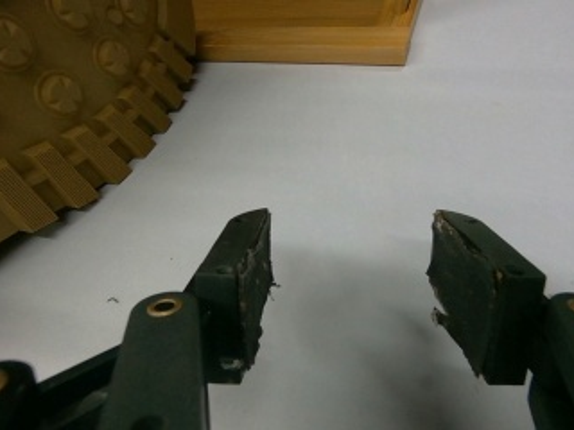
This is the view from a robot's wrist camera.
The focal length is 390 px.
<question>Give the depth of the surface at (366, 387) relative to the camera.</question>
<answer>0.105 meters.</answer>
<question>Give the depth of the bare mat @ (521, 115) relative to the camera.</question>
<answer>0.154 meters.</answer>
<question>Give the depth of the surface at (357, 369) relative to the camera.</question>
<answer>0.109 meters.</answer>
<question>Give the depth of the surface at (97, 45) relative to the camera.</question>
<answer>0.163 meters.</answer>
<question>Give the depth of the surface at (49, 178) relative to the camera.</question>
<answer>0.161 meters.</answer>
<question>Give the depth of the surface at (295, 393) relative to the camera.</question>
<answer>0.109 meters.</answer>
